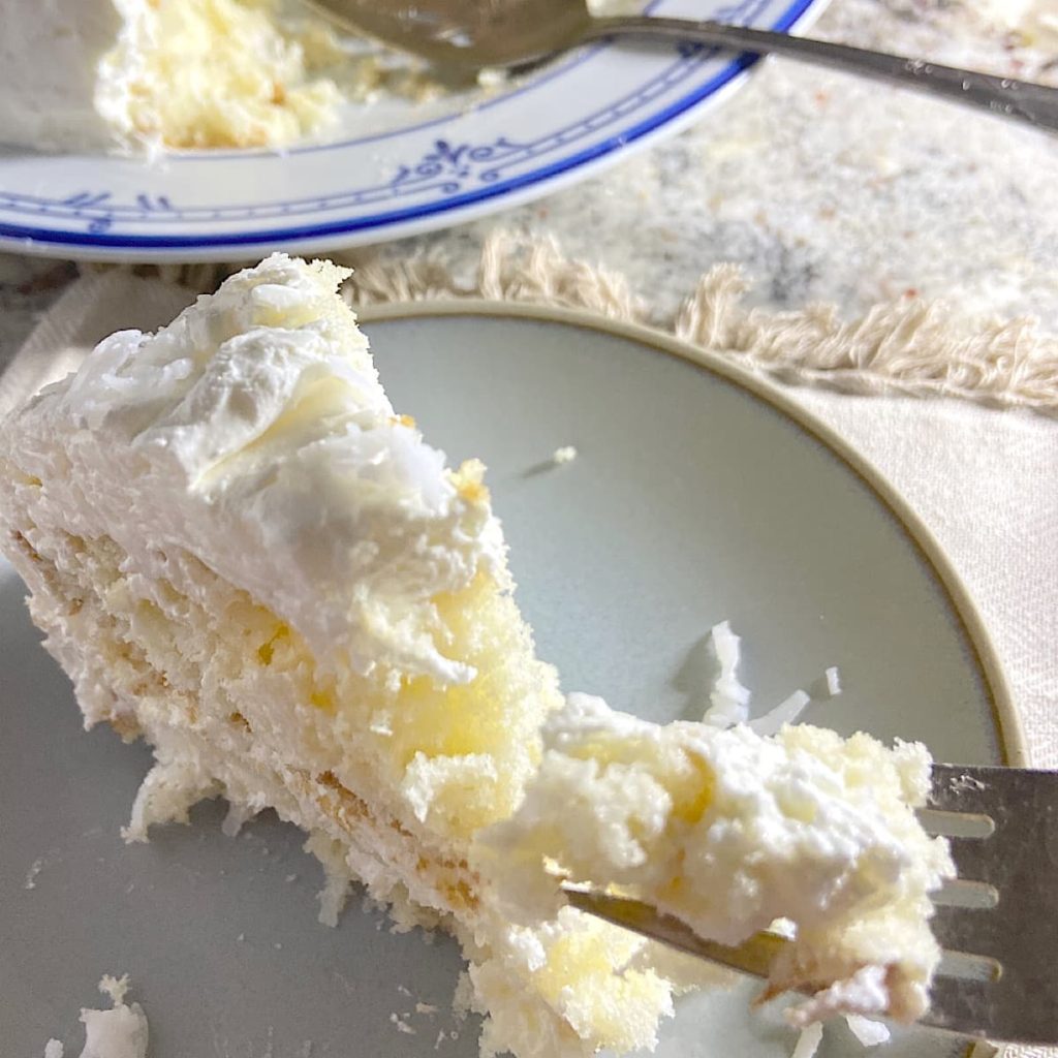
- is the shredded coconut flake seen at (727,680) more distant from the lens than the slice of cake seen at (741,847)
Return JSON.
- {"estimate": true}
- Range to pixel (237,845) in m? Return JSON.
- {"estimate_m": 0.22}
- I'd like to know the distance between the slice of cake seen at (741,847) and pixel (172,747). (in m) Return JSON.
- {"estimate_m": 0.09}
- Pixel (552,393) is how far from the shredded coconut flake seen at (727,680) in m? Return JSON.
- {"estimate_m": 0.06}
